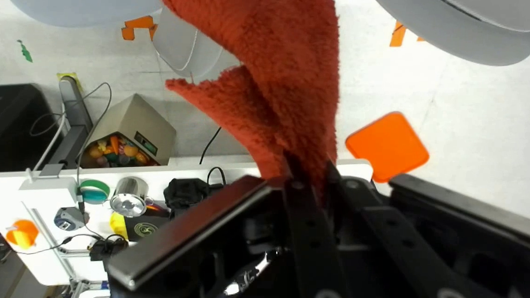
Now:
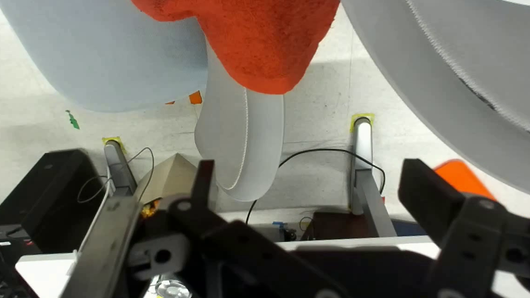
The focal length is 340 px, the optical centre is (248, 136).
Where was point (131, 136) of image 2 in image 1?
[88, 73]
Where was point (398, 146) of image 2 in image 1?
[347, 96]
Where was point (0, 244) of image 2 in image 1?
out of view
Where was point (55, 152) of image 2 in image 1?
[6, 86]
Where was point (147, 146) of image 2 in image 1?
[105, 81]
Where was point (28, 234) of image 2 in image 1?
out of view
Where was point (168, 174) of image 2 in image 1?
[126, 112]
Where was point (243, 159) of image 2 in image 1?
[195, 33]
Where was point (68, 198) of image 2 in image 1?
[20, 130]
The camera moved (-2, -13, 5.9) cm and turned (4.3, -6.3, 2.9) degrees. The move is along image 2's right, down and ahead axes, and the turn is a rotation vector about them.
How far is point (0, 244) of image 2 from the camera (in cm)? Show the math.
Match in image 1: out of view, so can't triangulate
Depth by eye ≈ 120.3 cm
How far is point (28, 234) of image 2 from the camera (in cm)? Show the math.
Match in image 1: out of view, so can't triangulate
Depth by eye ≈ 116.1 cm
